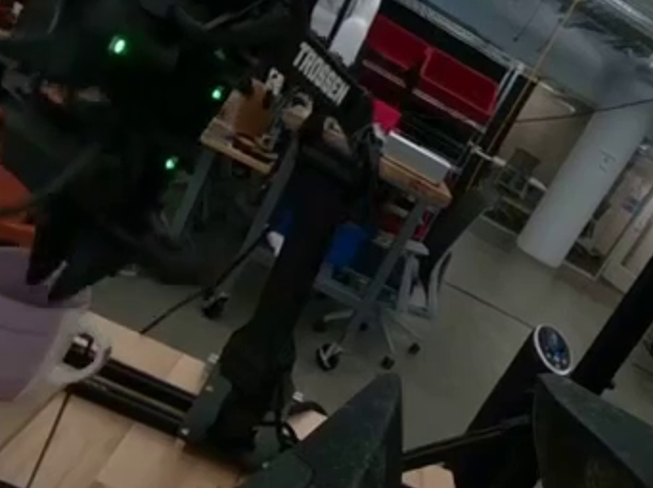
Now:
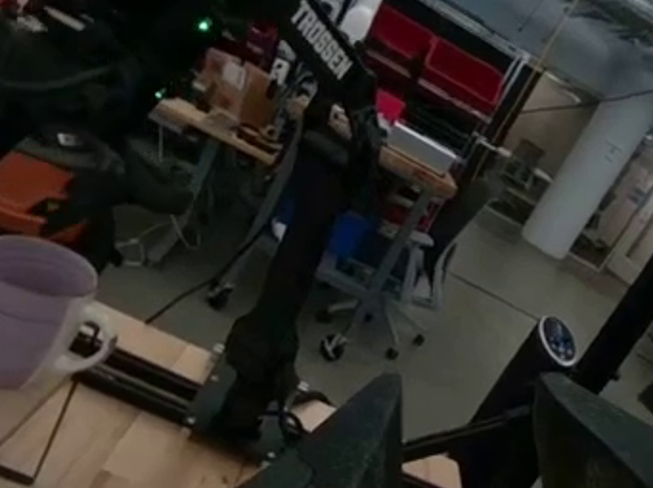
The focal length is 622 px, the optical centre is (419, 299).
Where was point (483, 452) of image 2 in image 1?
[479, 461]
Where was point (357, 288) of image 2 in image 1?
[352, 297]
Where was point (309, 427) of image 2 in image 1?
[302, 437]
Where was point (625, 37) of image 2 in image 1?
[618, 47]
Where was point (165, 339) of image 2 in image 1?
[160, 350]
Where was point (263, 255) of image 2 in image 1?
[260, 266]
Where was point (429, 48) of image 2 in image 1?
[425, 59]
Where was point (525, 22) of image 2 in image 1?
[520, 32]
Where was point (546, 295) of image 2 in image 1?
[541, 304]
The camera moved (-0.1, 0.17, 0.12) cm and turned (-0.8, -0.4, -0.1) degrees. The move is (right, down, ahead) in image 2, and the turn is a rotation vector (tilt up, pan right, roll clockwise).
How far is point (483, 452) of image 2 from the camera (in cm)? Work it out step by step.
Same point in image 1: (479, 461)
Lens distortion: small
With the camera's turn undone = (479, 461) rotated by (0.8, 0.4, 0.1) degrees = (483, 452)
Shift in x = 483 - 483 = 0 px, too small to triangulate
Depth: about 98.9 cm
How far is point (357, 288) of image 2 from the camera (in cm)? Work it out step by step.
Same point in image 1: (352, 297)
Lens distortion: small
With the camera's turn undone = (352, 297) rotated by (0.8, 0.4, 0.1) degrees = (356, 288)
Shift in x = 356 - 357 = -1 px, too small to triangulate
Depth: about 311.9 cm
